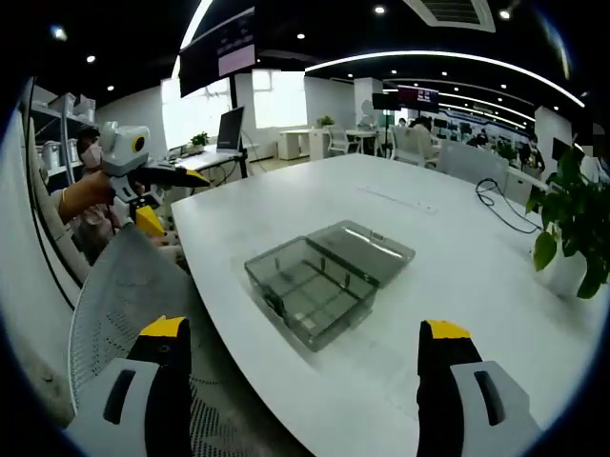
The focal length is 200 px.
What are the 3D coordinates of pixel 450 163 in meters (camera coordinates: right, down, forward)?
(0.835, -0.402, 0.892)

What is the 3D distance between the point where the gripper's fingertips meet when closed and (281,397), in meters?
0.123

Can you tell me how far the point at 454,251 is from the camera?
1.127 ft

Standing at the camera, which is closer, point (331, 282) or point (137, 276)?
point (137, 276)

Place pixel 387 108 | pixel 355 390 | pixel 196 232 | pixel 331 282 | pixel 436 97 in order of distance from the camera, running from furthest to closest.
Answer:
pixel 387 108, pixel 436 97, pixel 196 232, pixel 331 282, pixel 355 390

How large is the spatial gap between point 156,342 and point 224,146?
3.658ft

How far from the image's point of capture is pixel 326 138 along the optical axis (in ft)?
11.792

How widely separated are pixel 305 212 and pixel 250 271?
0.947 ft

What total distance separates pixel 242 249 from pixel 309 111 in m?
5.780

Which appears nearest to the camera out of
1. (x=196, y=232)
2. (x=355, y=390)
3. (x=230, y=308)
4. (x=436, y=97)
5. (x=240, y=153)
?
(x=355, y=390)

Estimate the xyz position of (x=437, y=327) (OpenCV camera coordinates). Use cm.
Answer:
(6.6, 4.8, 7.7)

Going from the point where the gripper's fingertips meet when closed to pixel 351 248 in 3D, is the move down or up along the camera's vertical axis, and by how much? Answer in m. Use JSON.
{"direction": "up", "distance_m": 0.034}

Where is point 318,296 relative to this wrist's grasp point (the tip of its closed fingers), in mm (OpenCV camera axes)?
(16, 32, 161)

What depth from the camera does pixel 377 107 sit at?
311.6 cm

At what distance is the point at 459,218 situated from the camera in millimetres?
462

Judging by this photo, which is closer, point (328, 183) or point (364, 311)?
point (364, 311)

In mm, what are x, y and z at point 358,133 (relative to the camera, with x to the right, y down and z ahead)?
(961, -1788, 3236)

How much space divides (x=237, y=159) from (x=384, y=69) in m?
5.572

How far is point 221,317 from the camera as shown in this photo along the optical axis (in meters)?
0.258

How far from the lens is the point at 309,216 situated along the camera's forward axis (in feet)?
1.667

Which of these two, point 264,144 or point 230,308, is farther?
point 264,144

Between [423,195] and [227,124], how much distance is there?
101.2 centimetres

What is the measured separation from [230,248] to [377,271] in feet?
0.981

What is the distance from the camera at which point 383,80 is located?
4434mm

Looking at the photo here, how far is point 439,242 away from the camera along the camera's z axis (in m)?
0.376

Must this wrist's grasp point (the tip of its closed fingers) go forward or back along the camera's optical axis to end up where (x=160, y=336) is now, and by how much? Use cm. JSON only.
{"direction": "back", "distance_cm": 5.8}

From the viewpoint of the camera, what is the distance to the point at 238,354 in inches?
8.17
